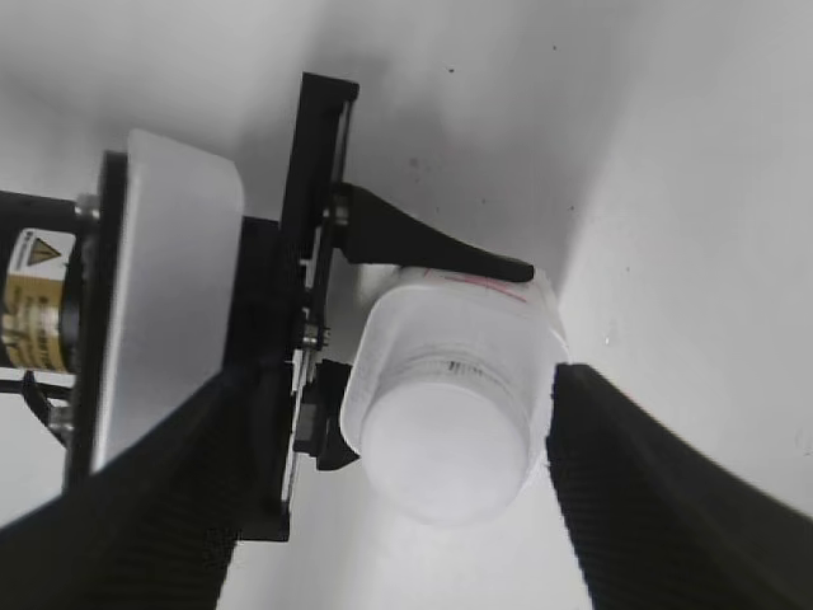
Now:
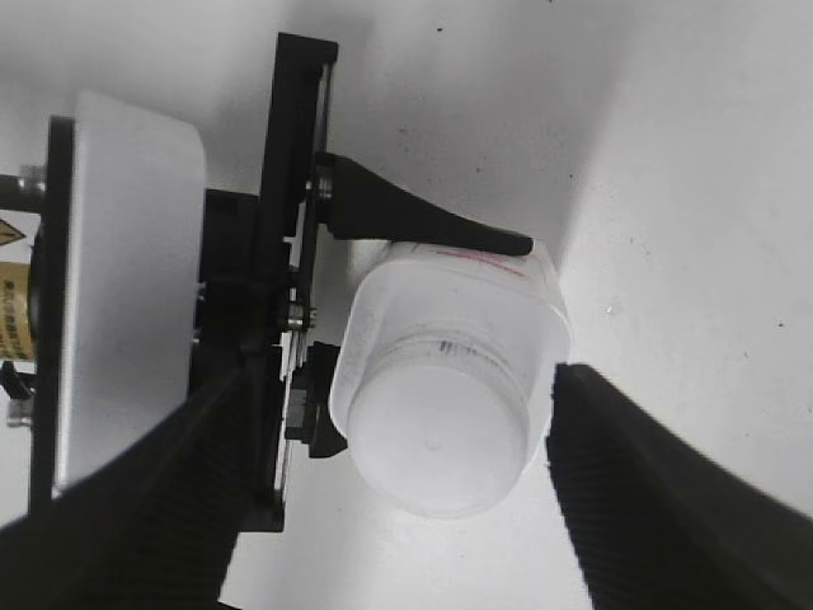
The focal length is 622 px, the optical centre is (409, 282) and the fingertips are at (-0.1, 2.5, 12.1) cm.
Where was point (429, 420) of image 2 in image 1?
[437, 434]
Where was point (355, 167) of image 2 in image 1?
[369, 196]
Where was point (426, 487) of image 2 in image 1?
[433, 496]
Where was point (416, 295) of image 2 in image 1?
[426, 318]
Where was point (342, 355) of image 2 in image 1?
[354, 372]
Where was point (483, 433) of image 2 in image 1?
[487, 448]
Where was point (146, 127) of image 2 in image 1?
[193, 163]
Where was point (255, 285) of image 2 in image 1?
[276, 303]
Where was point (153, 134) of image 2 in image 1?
[199, 168]
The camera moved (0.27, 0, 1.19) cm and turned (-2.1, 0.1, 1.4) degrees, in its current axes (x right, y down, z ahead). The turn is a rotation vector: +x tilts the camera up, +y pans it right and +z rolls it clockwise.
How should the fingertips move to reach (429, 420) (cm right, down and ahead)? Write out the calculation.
In image 1: (437, 434)
Lens distortion: small
Without the rotation = (437, 434) rotated by (2.1, -0.1, -1.4) degrees = (439, 409)
Parallax in y = 409 - 420 = -11 px
Pixels from centre = 409 - 282 = 127 px
Depth = (focal length * move down - pixels from centre * move ahead) / parallax = (622 * 0 - 127 * 1.19) / (-11) = (0 - 151.13) / (-11) = -151.13 / (-11) = 13.7 cm
Right of the camera = (x - centre x) * depth / focal length = (429 - 409) * 13.7 / 622 = 0.4 cm
Down from the camera = (y - centre y) * depth / focal length = (420 - 282) * 13.7 / 622 = 3.0 cm
From the fingertips = (right, down, depth) - fingertips = (0.4, 3.0, 13.7) - (-0.1, 2.5, 12.1) = (0.5, 0.5, 1.6) cm
Is that point where the fingertips would close? maybe
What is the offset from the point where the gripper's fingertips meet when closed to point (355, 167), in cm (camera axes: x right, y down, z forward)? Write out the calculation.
In image 1: (369, 196)
Lens distortion: small, but the shift is too small to rely on once the turn is undone
Depth by eye ~ 18.3 cm
Right of the camera = (x - centre x) * depth / focal length = (355 - 409) * 18.3 / 622 = -1.6 cm
Down from the camera = (y - centre y) * depth / focal length = (167 - 282) * 18.3 / 622 = -3.4 cm
From the fingertips = (right, down, depth) - fingertips = (-1.6, -3.4, 18.3) - (-0.1, 2.5, 12.1) = (-1.5, -5.9, 6.2) cm
Is that point where the fingertips would close? no
